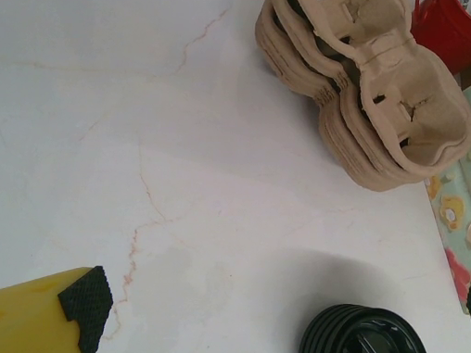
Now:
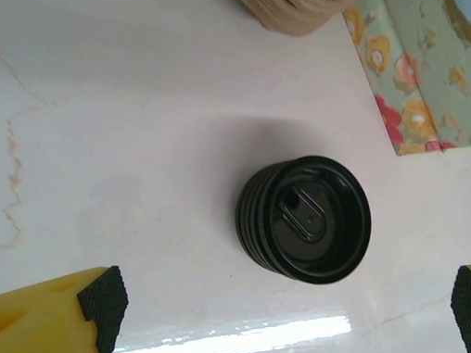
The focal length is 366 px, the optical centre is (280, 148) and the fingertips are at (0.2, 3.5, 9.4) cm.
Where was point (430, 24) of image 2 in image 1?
out of view
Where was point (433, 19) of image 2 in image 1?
out of view
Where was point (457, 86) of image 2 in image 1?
out of view
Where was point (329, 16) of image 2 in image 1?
[409, 183]
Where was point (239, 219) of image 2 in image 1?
out of view
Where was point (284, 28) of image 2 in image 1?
[366, 184]
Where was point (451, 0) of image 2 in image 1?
out of view
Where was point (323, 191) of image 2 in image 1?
[386, 345]
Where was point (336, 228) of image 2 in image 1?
out of view
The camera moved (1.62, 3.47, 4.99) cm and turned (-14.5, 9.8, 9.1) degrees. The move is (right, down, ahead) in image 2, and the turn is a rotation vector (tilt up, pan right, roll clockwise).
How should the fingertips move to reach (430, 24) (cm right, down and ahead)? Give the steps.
Match in image 1: out of view, so can't triangulate
Estimated depth ≈ 28.0 cm
Right of the camera ≈ 11.6 cm
Down from the camera ≈ -9.6 cm
Offset = (right, down, depth) − fingertips = (11.6, -9.6, 28.0) − (0.2, 3.5, 9.4) = (11.4, -13.1, 18.6) cm
If I closed now, would that point be between the fingertips? no
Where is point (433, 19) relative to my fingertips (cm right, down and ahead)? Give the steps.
Match in image 1: out of view, so can't triangulate
Estimated depth ≈ 27.5 cm
Right of the camera = (x − centre x) × depth ÷ focal length = (433 − 280) × 27.5 ÷ 366 = 11.5 cm
Down from the camera = (y − centre y) × depth ÷ focal length = (19 − 148) × 27.5 ÷ 366 = -9.7 cm
Offset = (right, down, depth) − fingertips = (11.5, -9.7, 27.5) − (0.2, 3.5, 9.4) = (11.3, -13.2, 18.1) cm
If I closed now, would that point be between the fingertips? no
